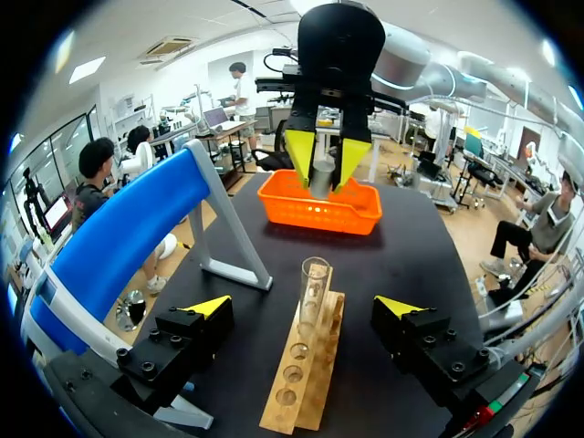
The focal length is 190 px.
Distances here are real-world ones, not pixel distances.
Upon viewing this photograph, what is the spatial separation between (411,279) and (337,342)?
216 millimetres

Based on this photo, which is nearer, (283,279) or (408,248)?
(283,279)

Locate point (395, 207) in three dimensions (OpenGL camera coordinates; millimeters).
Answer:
(297, 65, -557)

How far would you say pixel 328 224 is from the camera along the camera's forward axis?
462 millimetres

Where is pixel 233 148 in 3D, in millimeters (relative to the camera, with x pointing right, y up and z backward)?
(-946, 1117, -2427)

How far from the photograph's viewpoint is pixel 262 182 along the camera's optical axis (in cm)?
67.5

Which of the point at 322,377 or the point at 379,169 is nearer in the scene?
the point at 322,377

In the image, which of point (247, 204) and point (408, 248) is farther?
point (247, 204)

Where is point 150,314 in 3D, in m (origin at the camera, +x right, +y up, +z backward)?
(-0.315, -0.180, -0.283)

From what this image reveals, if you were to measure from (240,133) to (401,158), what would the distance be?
2.910 m

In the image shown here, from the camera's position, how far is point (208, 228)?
1.610 feet

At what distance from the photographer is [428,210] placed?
54.9 cm

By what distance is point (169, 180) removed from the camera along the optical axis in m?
0.170

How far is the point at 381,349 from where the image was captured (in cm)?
25.5

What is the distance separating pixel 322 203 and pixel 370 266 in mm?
173

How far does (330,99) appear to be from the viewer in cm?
14.8

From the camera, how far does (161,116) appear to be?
118.94 inches

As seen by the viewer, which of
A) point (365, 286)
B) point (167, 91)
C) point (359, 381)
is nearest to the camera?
point (359, 381)

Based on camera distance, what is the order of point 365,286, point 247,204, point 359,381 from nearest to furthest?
1. point 359,381
2. point 365,286
3. point 247,204

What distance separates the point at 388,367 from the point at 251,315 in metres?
0.251

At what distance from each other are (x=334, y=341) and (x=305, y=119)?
294 mm

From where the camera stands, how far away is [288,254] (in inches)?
16.63

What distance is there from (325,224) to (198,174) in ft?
1.045
